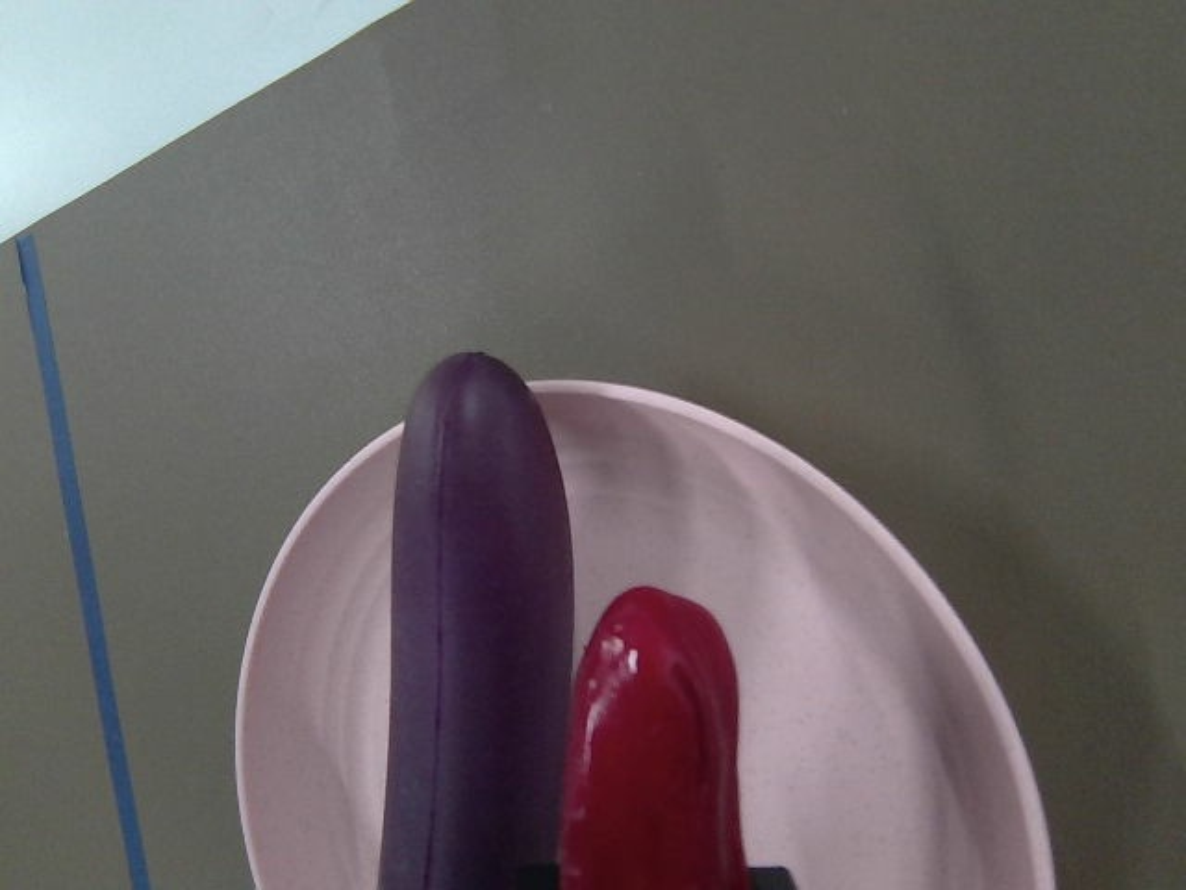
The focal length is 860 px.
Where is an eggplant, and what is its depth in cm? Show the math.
Position in the image: (479, 520)
Opposite edges: (391, 620), (572, 627)
Apparent span = sqrt((572 - 391)**2 + (627 - 620)**2) = 181 px
True span ~ 3.9 cm
Depth = focal length * true span / apparent span = 860 * 3.9 / 181 = 18.5 cm
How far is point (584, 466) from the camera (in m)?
0.211
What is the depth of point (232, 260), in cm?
27.5
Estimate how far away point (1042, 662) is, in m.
0.176
